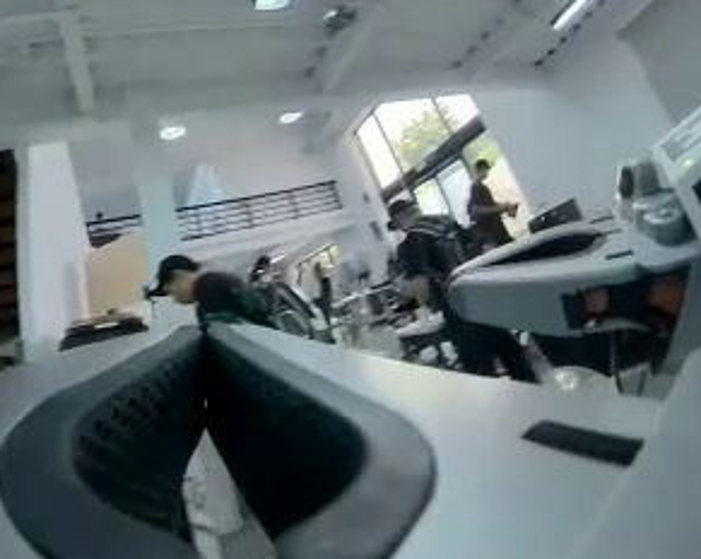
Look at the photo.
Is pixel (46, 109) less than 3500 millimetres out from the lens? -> Yes
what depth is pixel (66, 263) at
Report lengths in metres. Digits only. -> 2.633
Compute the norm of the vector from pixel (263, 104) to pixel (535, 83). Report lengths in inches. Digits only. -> 151.0
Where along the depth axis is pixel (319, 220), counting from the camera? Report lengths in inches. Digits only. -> 235.9
